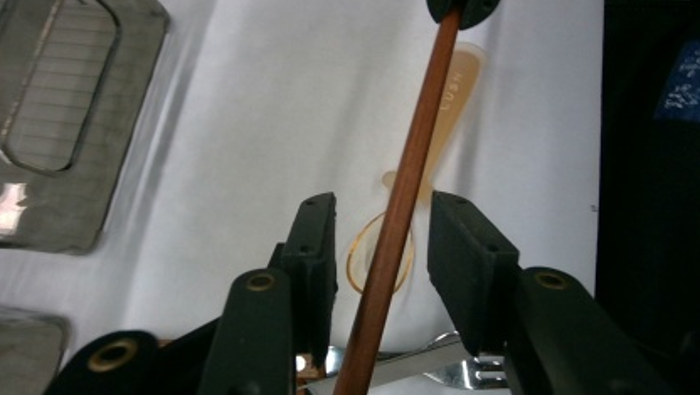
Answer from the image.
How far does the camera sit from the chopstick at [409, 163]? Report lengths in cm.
~10.4 centimetres
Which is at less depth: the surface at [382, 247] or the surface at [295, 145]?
The surface at [382, 247]
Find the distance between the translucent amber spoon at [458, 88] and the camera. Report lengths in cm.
~16.8 centimetres
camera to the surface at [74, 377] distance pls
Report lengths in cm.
~5.1 centimetres
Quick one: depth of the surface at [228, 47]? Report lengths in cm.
~21.2 centimetres
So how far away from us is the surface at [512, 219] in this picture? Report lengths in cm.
~16.8 centimetres
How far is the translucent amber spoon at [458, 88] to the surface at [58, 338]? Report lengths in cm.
~22.3 centimetres
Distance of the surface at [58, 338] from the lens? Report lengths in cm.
~17.4 centimetres
